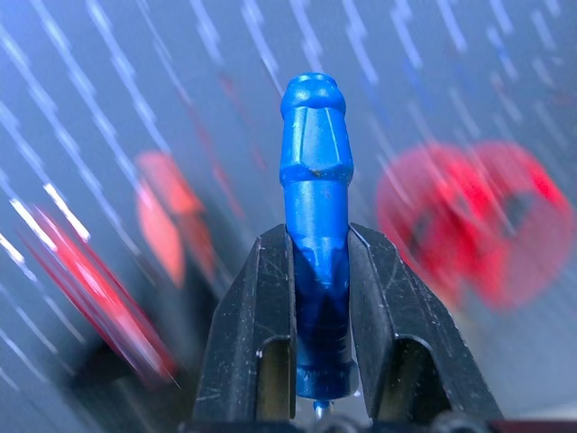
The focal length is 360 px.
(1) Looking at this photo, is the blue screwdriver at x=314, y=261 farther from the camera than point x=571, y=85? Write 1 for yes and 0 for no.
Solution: 0
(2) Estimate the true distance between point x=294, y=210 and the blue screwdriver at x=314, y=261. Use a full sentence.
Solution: The real-world distance between point x=294, y=210 and the blue screwdriver at x=314, y=261 is approximately 1.4 centimeters.
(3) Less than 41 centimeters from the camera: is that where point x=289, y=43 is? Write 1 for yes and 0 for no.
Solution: 1
